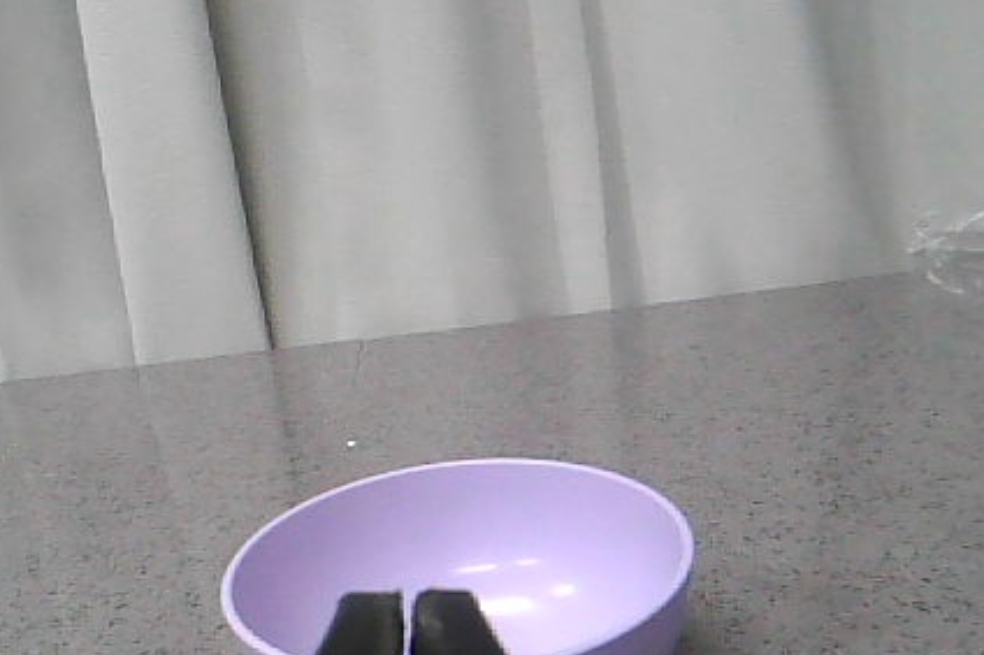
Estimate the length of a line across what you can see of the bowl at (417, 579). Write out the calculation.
Actual size ≈ 13.2 cm
Opposite edges: (239, 550), (681, 624)
Size in the image = √((681 − 239)² + (624 − 550)²) = 448 px
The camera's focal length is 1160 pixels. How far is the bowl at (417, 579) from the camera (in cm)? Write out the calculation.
Depth = focal length × actual size ÷ size in the image = 1160 × 13.2 ÷ 448 = 34.2 cm
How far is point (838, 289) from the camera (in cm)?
75.6
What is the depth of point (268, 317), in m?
0.80
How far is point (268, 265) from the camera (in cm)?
78.8
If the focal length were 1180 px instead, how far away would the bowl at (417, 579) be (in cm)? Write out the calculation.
Depth = focal length × actual size ÷ size in the image = 1180 × 13.2 ÷ 448 = 34.8 cm
